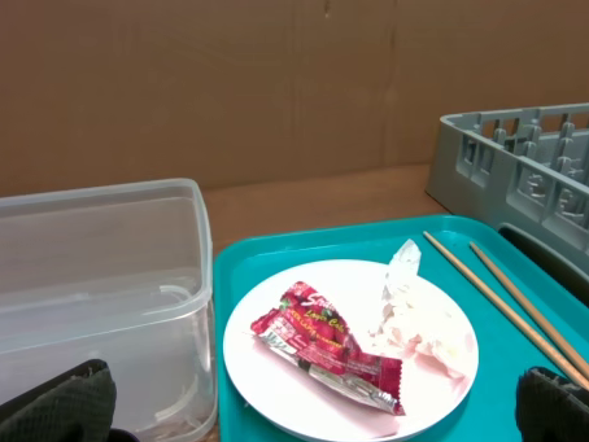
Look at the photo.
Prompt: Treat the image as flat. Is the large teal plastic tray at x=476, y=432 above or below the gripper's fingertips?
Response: below

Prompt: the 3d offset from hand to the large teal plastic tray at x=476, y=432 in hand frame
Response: right by 4.0 inches, down by 6.2 inches, forward by 4.4 inches

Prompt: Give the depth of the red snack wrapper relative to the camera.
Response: 12.7 inches

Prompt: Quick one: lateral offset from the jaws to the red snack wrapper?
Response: left by 0.4 inches

